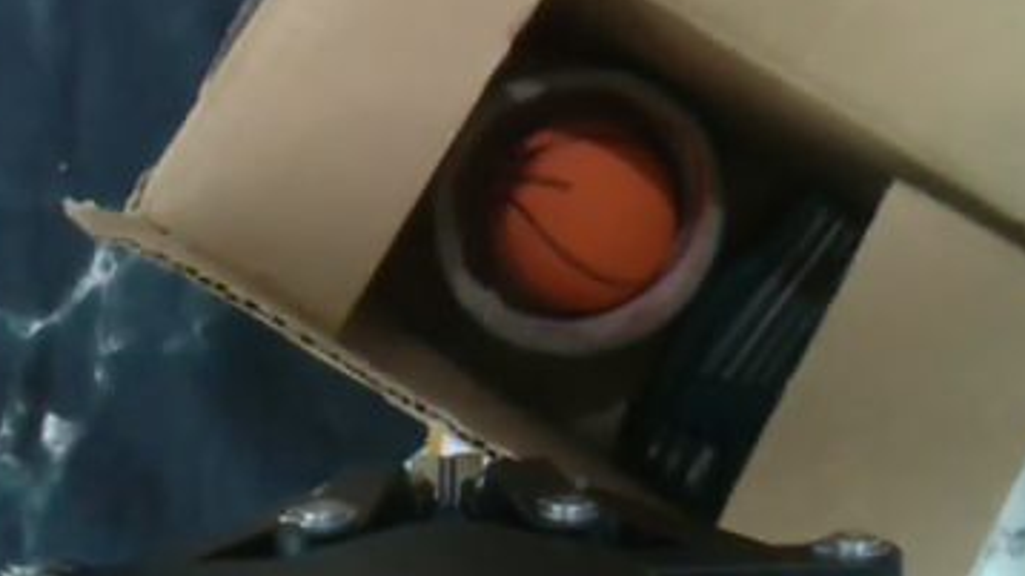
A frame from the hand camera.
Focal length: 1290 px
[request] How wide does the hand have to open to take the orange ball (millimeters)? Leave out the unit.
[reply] 55
